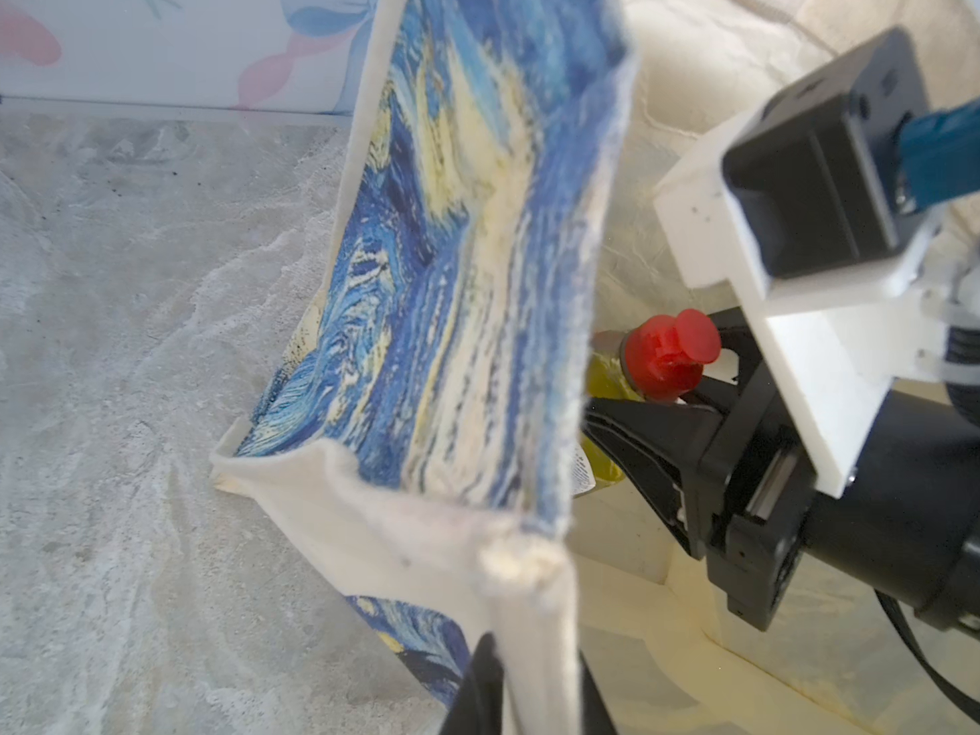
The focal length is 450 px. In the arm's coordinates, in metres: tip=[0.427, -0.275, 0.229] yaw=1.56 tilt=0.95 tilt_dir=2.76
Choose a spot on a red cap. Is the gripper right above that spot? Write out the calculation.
Red cap: at (669, 358)
Going straight down, the gripper lands at: (373, 613)
Offset right in the picture ~ 0.070 m
Offset up in the picture ~ 0.088 m
Picture right, in the arm's axes = (cos(yaw), sin(yaw)) = (cos(1.56), sin(1.56)) = (0.011, 1.000)
Picture up, in the arm's axes = (-sin(yaw), cos(yaw)) = (-1.000, 0.011)
Move = offset right * picture right + offset up * picture up = 0.070 * (0.011, 1.000) + 0.088 * (-1.000, 0.011) = (-0.087, 0.071) m
Goal = tip + move = (0.427, -0.275) + (-0.087, 0.071) = (0.340, -0.204) m
Distance to move = sqrt((-0.087)**2 + 0.071**2) = 0.112 m
Lined up (within 0.02 m)? 0.112 >= 0.02, so no
